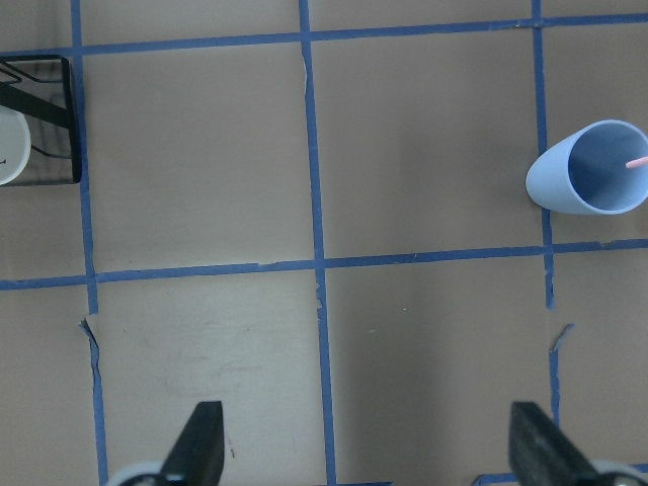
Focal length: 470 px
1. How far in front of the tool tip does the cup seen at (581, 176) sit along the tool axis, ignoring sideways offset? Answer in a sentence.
The approach depth from the fingertips to the cup seen at (581, 176) is about 33 cm.
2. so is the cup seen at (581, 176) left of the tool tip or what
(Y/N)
N
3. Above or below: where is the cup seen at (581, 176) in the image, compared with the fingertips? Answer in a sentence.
In the image, the cup seen at (581, 176) is above the fingertips.
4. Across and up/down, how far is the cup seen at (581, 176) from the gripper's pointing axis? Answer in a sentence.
The alignment correction needed for the cup seen at (581, 176) in the gripper's own frame is 25 cm right and 9 cm up.
